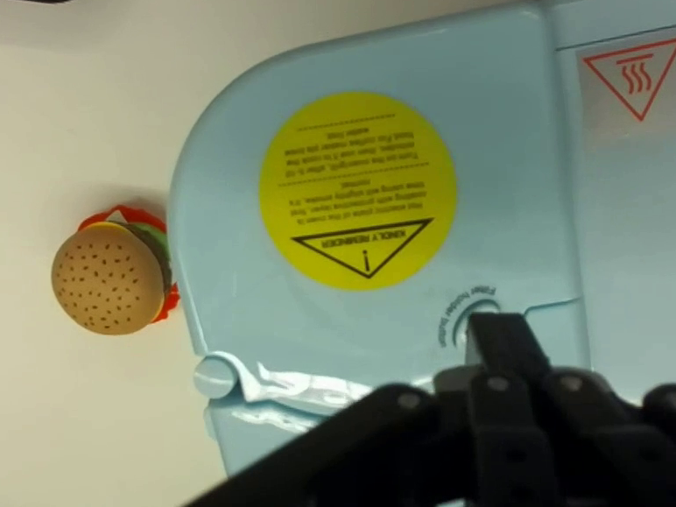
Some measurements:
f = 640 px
- check: width of the yellow sticker < 0.03 m?
- No.
- The yellow sticker vs the toy hamburger, which is nearer the lens?
- The yellow sticker is closer.
